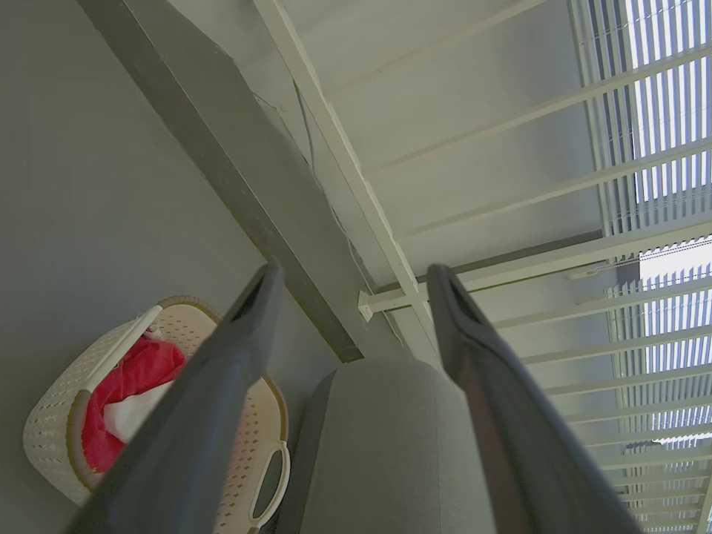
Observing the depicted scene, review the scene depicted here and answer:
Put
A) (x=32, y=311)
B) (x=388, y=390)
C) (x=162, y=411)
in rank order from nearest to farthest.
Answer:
1. (x=162, y=411)
2. (x=32, y=311)
3. (x=388, y=390)

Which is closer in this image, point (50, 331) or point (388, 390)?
point (50, 331)

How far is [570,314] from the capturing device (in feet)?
3.430

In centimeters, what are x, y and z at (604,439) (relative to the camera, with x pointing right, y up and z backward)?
(91.6, -63.6, -135.8)

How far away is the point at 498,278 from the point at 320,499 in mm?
684

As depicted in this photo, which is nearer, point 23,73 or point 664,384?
point 23,73

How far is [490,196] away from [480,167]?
3.65 inches

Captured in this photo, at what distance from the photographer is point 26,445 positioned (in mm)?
344

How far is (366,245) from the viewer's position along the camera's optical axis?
117.0 cm

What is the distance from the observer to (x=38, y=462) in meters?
0.331

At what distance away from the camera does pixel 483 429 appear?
0.225 ft

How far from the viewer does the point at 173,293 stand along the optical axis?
58.6 centimetres

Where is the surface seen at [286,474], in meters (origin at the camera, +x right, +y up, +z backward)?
(-0.095, -0.283, -0.497)

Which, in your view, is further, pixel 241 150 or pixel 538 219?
pixel 538 219

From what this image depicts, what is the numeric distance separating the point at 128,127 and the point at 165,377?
418mm

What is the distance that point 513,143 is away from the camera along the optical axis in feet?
2.900

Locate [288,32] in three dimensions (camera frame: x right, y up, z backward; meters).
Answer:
(-0.127, 0.443, -0.659)

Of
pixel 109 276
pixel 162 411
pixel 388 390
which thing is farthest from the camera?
pixel 388 390

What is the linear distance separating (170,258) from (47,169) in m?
0.211

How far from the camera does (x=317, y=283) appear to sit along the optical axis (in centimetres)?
89.2

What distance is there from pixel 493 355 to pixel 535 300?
48.20 inches

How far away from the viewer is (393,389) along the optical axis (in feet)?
2.290

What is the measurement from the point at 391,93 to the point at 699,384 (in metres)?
1.301
